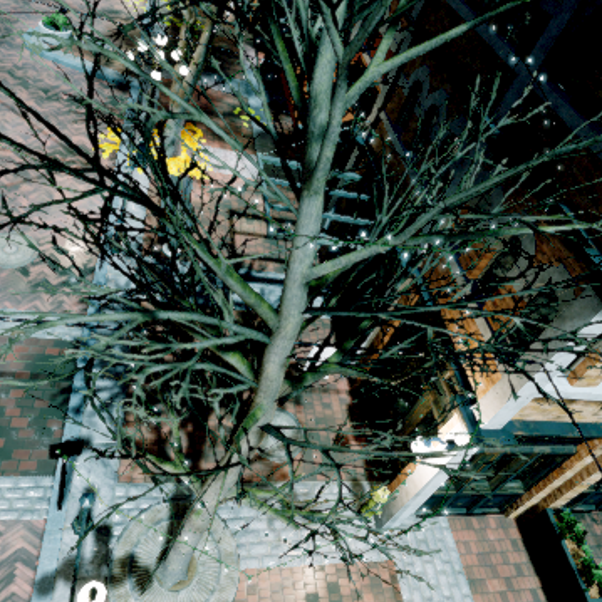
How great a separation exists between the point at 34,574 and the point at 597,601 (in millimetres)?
8471

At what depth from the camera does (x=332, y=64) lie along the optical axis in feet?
10.7

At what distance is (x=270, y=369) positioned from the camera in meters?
4.86

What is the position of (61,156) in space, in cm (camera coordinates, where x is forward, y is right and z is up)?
(1350, -619, 380)

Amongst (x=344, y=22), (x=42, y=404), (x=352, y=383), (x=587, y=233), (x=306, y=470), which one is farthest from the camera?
(x=352, y=383)

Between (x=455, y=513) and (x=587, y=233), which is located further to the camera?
(x=455, y=513)

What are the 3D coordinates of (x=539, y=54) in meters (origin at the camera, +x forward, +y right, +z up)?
(6.63, 3.15, 3.27)

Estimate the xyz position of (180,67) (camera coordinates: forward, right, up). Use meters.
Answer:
(12.13, -2.88, 5.61)

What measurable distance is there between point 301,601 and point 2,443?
5.13 metres

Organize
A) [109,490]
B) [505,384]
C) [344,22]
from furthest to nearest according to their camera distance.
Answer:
[109,490] → [505,384] → [344,22]

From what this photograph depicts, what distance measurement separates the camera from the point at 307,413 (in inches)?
426

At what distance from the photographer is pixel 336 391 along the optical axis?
11.4 meters

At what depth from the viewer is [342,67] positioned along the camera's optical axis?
2632mm

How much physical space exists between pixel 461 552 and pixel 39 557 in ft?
22.1

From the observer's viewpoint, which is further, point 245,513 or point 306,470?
point 306,470

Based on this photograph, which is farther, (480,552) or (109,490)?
(480,552)

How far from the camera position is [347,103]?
3.39 meters

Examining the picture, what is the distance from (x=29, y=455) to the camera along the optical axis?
883 cm

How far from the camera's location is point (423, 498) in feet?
29.3

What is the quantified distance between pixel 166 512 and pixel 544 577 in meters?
6.57

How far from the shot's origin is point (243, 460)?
132 inches

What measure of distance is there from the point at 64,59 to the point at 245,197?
7.92m

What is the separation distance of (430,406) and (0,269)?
8.61 meters
